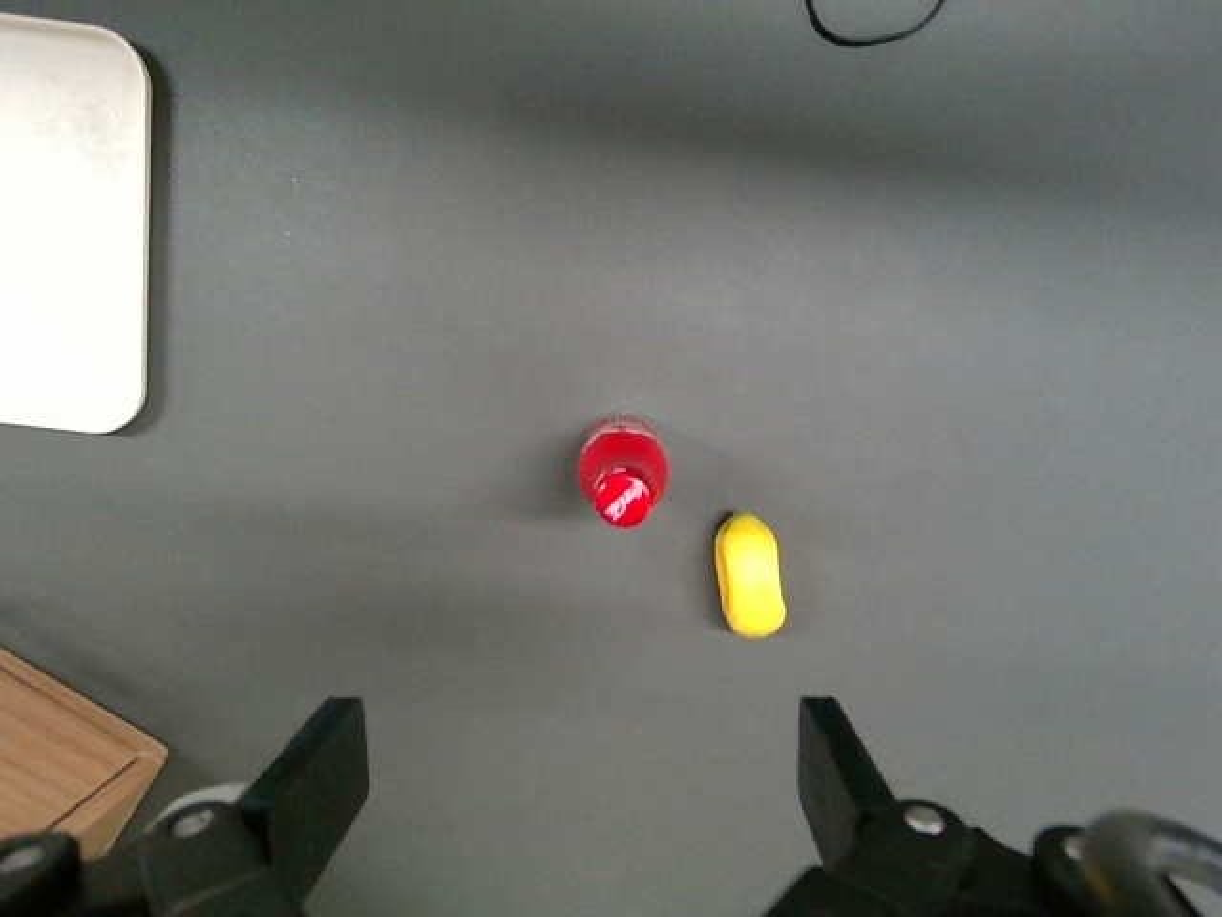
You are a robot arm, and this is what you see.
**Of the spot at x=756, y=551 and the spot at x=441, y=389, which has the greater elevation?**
The spot at x=756, y=551.

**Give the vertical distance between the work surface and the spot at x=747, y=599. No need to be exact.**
50mm.

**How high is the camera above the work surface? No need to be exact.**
527mm.

